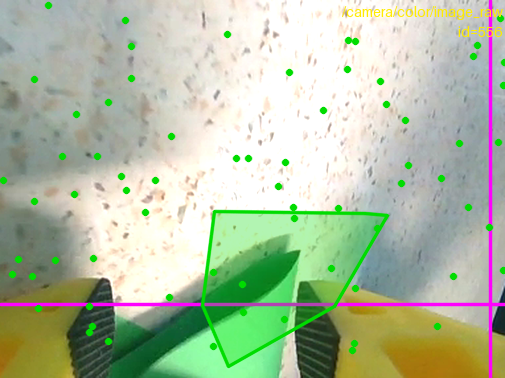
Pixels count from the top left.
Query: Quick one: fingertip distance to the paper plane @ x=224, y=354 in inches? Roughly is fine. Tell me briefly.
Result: The paper plane @ x=224, y=354 sits 2 inches from the gripper's fingertips.
